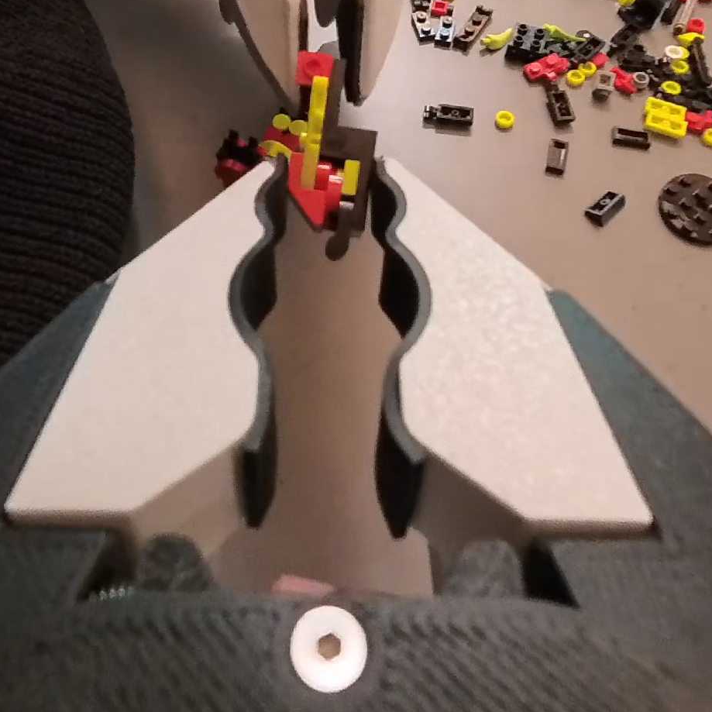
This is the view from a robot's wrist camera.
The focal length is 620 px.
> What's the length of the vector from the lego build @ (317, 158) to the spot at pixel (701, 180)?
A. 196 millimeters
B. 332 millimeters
A. 196 millimeters
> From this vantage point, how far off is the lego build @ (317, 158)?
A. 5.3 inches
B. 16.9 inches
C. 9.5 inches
A. 5.3 inches
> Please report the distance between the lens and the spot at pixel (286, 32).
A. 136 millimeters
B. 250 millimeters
A. 136 millimeters
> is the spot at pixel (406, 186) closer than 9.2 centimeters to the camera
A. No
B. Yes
A. No
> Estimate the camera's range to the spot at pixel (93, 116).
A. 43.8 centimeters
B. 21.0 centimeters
B. 21.0 centimeters
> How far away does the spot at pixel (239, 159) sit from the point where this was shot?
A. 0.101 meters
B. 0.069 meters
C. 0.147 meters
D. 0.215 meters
D. 0.215 meters
